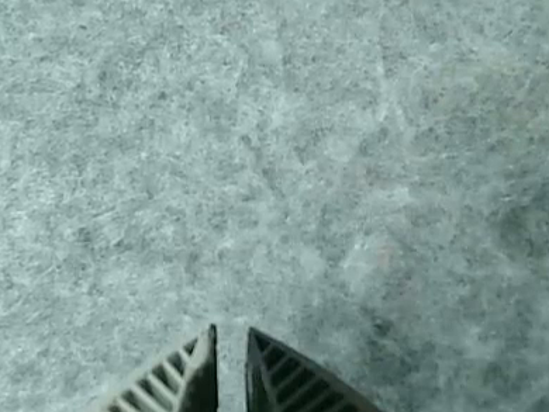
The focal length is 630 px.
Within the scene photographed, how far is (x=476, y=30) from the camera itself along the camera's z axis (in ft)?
0.535

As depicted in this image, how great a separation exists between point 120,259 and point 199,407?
0.059 meters

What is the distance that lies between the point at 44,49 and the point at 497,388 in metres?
0.146

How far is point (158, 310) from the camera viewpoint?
0.152 meters

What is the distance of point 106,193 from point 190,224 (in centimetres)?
2.4

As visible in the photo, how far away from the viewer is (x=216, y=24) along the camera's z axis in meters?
0.175

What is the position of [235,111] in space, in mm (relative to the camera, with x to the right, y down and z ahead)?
(-10, -24, 166)

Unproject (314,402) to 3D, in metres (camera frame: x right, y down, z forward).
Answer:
(0.007, 0.032, 0.102)

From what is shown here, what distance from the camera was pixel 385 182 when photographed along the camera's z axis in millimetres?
154

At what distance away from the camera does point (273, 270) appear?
15.1cm

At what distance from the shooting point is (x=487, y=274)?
14.3 cm

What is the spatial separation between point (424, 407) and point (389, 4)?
10.1 centimetres

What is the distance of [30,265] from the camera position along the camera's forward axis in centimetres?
16.1

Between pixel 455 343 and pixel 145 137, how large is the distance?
0.305 feet

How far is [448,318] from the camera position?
0.141 m

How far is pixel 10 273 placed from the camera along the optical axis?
0.528 feet

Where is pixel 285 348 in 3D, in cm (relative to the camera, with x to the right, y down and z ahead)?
(0.2, 2.7, 11.8)

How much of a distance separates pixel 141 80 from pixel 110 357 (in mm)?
73
